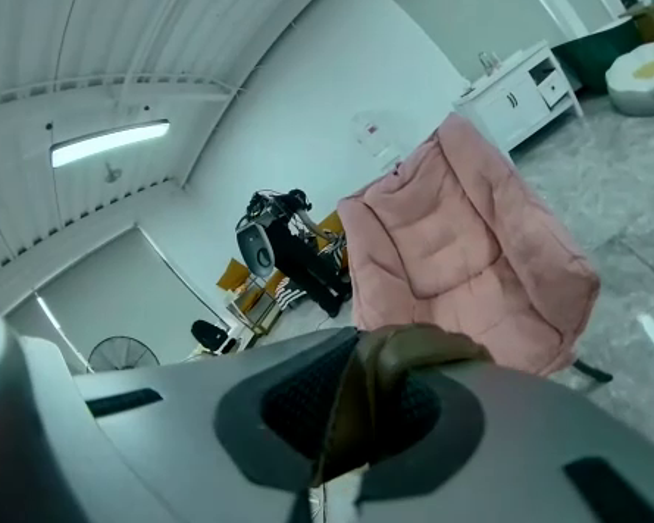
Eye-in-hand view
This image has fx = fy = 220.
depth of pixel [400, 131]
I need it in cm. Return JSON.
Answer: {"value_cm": 198.0}
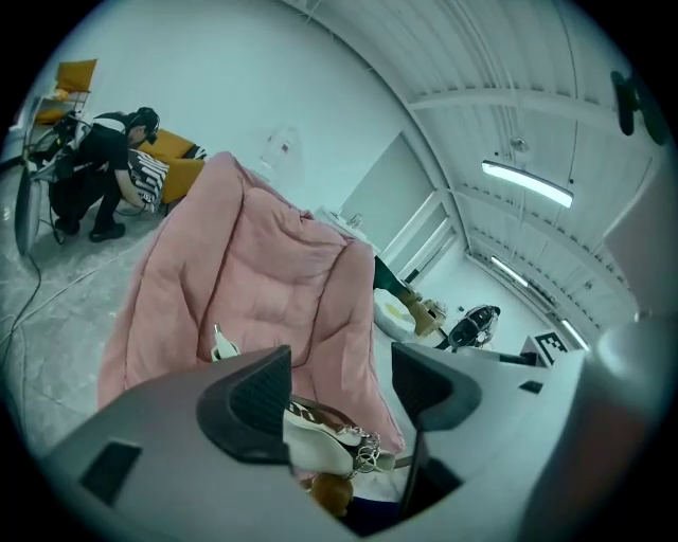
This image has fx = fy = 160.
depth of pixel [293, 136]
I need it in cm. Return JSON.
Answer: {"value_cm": 132.8}
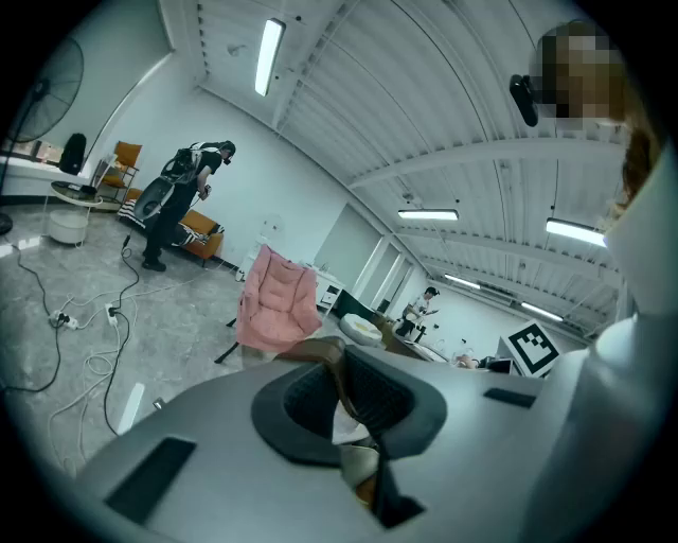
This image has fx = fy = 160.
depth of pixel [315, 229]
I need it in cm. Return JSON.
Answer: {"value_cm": 327.6}
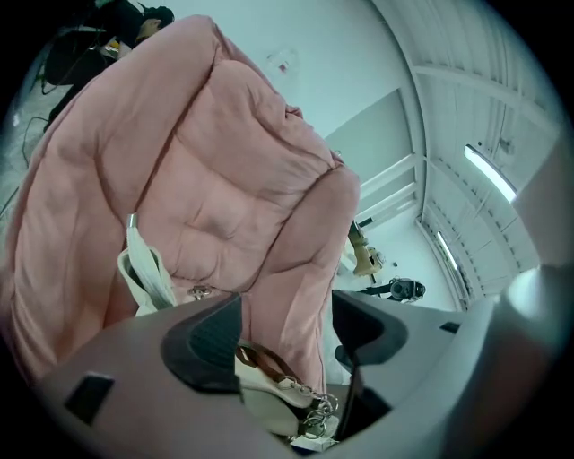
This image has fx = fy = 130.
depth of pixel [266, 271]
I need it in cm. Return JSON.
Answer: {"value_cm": 37.7}
